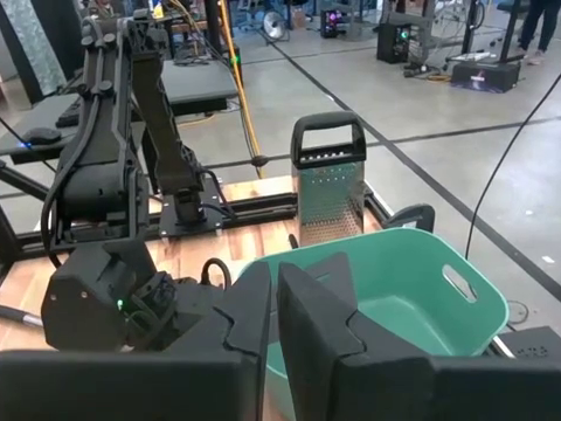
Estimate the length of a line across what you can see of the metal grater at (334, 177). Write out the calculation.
Actual span ≈ 11.3 cm
Opposite edges: (294, 180), (363, 176)
Span in pixels = √((363 − 294)² + (180 − 176)²) = 69 px
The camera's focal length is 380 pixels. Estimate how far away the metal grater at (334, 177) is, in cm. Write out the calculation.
Distance from the camera = focal length × actual span / span in pixels = 380 × 11.3 / 69 = 62.2 cm
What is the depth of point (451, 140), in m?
2.951
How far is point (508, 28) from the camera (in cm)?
393.6
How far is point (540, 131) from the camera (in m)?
2.912
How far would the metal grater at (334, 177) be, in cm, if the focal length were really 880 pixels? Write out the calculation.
Distance from the camera = focal length × actual span / span in pixels = 880 × 11.3 / 69 = 144.1 cm
